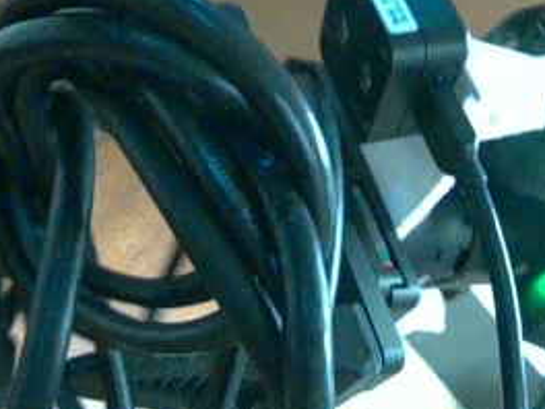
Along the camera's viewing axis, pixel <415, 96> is 17.7 cm out.
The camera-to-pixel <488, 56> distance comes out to 17.4 cm.
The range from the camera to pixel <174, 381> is 18.8 cm.
